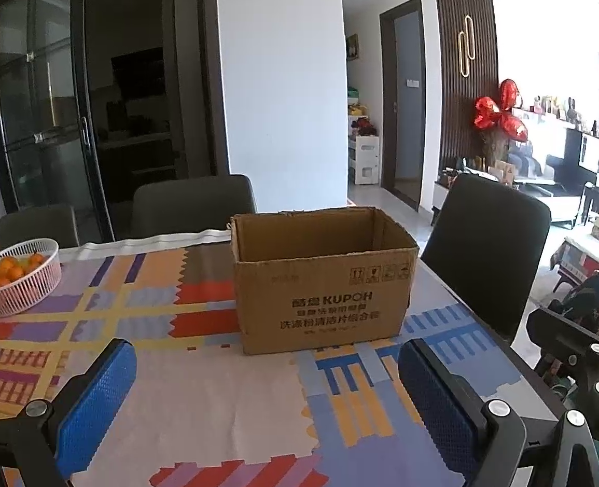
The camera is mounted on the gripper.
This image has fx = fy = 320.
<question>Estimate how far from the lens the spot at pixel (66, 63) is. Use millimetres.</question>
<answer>1146</answer>
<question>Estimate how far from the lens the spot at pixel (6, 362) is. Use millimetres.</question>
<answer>334</answer>
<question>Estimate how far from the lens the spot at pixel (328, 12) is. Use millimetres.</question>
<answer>1234</answer>
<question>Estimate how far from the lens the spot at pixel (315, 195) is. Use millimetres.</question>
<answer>1627</answer>
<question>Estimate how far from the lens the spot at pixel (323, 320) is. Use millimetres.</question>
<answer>403</answer>
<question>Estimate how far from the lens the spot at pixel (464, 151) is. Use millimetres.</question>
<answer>2455</answer>
